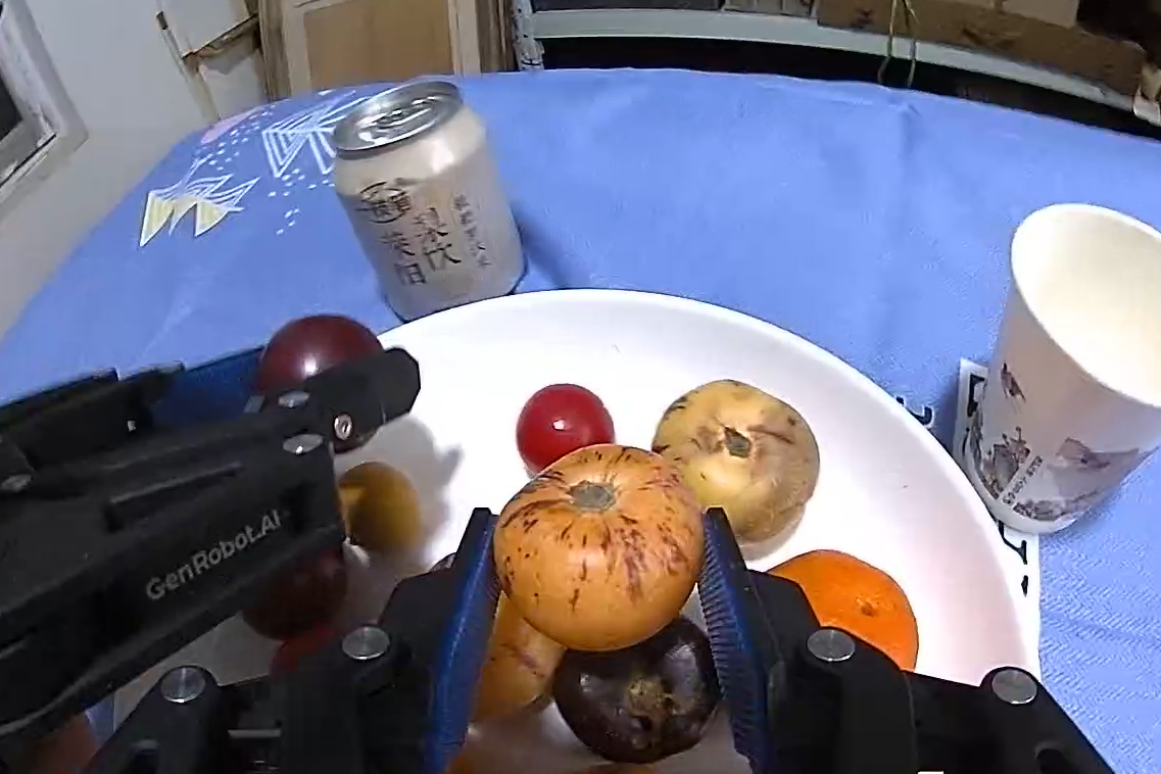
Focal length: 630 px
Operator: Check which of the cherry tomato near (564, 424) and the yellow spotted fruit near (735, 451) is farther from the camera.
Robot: the cherry tomato
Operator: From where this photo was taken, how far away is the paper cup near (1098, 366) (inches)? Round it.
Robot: 4 inches
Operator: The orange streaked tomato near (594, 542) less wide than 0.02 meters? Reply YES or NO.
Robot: NO
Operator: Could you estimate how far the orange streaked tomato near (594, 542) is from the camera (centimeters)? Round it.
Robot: 10 centimeters
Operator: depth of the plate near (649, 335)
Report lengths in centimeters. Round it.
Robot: 20 centimeters
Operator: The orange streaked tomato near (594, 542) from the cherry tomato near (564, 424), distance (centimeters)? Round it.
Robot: 8 centimeters
